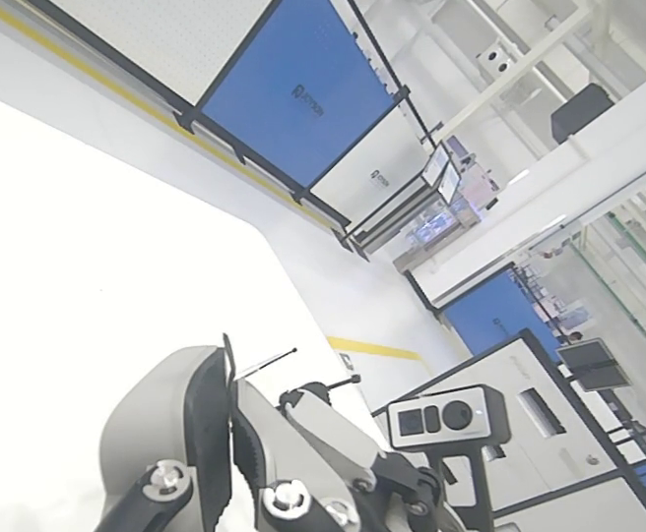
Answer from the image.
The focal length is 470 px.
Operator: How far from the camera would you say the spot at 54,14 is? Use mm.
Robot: It's about 1895 millimetres away.
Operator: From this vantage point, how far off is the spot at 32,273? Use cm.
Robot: Estimated at 30.7 centimetres.
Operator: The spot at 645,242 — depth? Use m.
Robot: 4.696 metres.
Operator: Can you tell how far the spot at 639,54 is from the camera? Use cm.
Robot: Around 471.3 centimetres.
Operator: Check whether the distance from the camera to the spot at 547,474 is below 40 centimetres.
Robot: no
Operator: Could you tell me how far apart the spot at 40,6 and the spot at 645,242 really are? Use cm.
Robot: That's roughly 488.0 centimetres.
